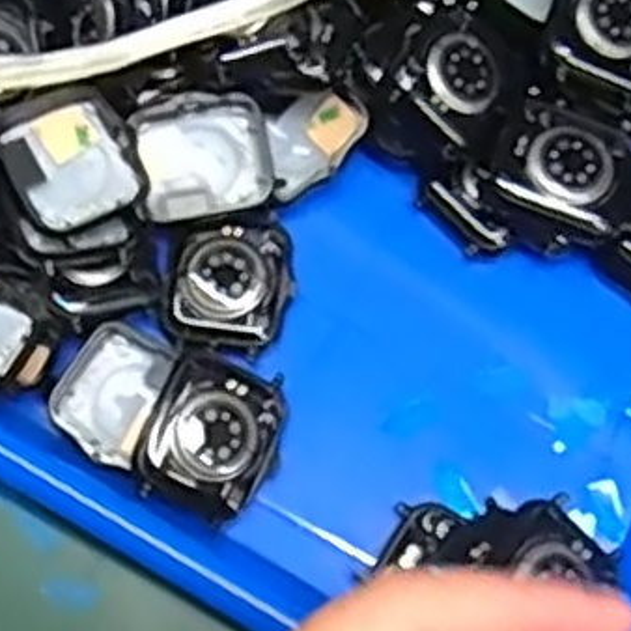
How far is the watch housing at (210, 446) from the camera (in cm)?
33.6
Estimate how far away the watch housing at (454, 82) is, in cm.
35.3
